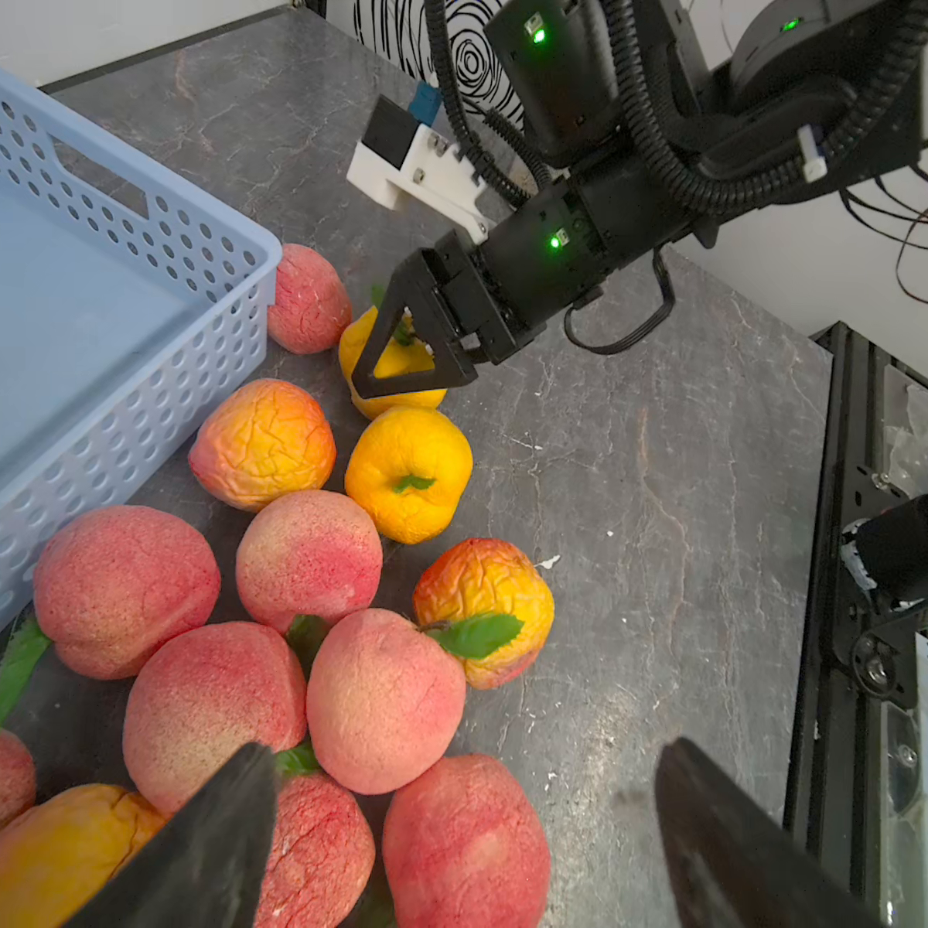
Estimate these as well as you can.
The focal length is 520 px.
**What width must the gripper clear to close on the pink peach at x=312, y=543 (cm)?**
6.6

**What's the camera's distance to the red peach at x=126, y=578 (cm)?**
21.0

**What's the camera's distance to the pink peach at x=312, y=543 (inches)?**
9.2

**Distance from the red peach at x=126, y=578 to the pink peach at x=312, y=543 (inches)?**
2.9

